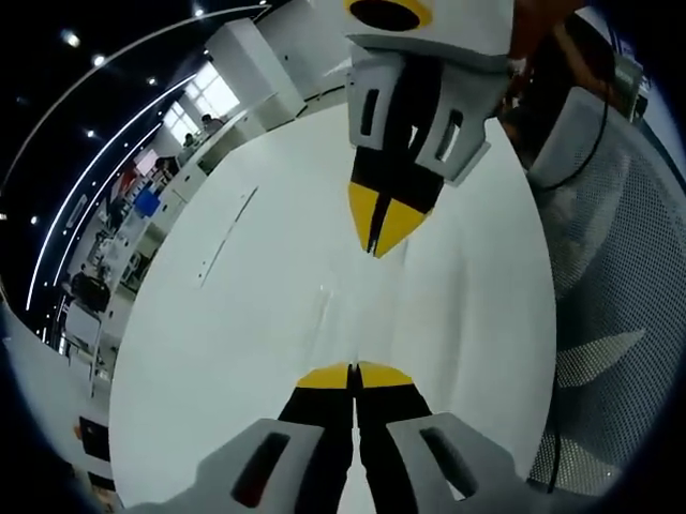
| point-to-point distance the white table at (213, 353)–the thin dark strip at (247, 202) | 36.8 centimetres |
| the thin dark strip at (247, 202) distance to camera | 51.5 centimetres |
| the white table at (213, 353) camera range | 29.4 centimetres |
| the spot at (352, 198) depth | 13.9 centimetres |
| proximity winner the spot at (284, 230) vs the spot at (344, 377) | the spot at (344, 377) |
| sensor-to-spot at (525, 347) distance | 14.9 centimetres |
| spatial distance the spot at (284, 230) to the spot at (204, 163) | 350.0 centimetres |
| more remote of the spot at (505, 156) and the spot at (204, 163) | the spot at (204, 163) |
